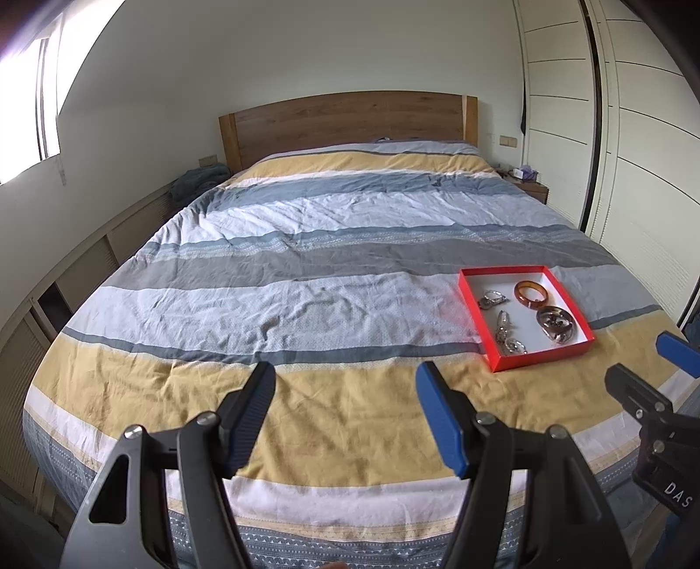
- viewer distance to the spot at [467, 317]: 16.6 inches
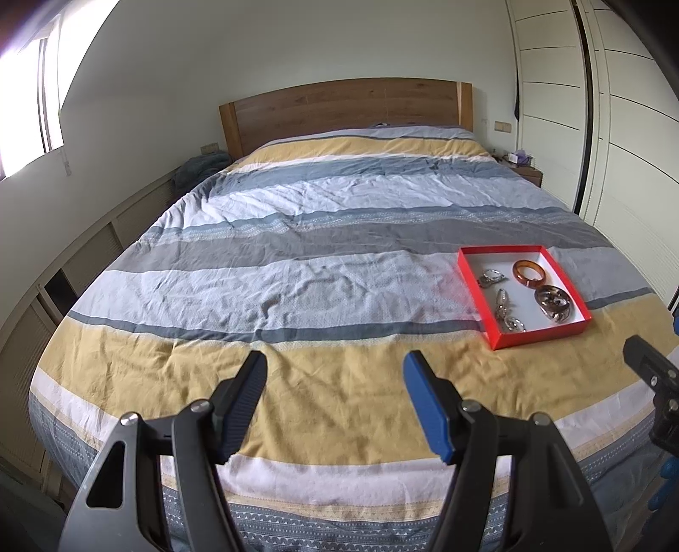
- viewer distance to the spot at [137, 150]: 46.6 inches
